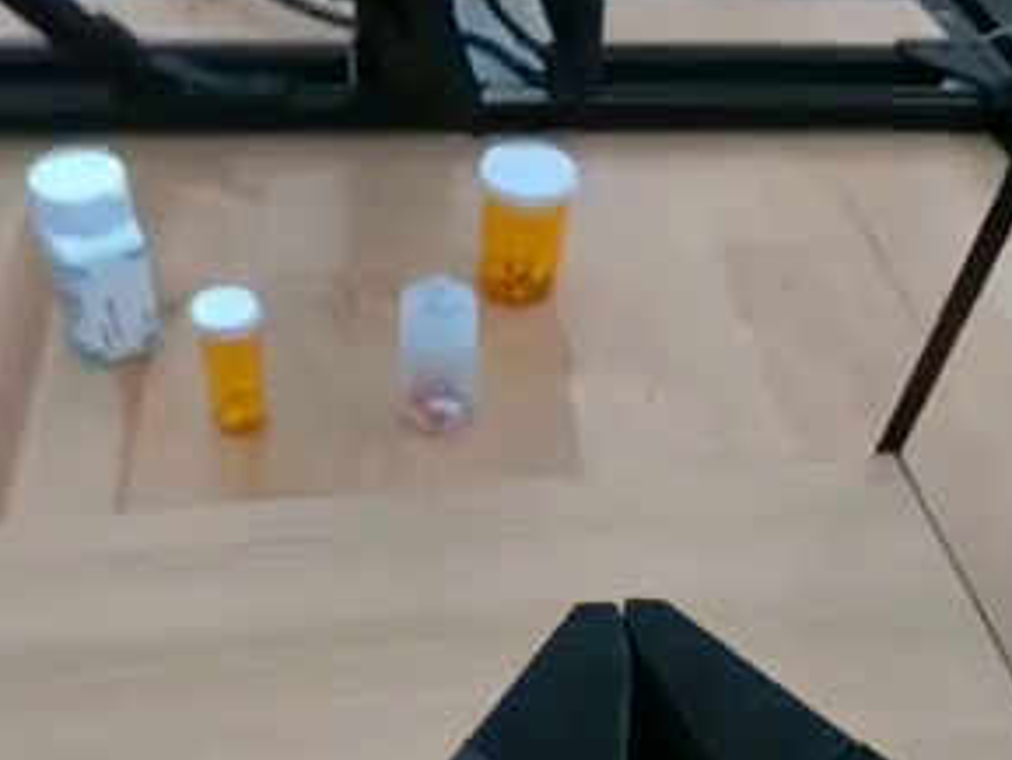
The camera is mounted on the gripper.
**Question:** The orange medicine bottle at (225,306) stays where it is. Does the white cap at (527,169) need to be moved left or right to reach it?
**Answer:** left

**Question:** Based on the photo, is the white bottle at (75,180) too wide to grip with fingers that open to 8.2 cm?
**Answer:** No

**Question:** Which direction, right or left, would a robot push the white cap at (527,169) to get it to the white bottle at (75,180)?
**Answer:** left

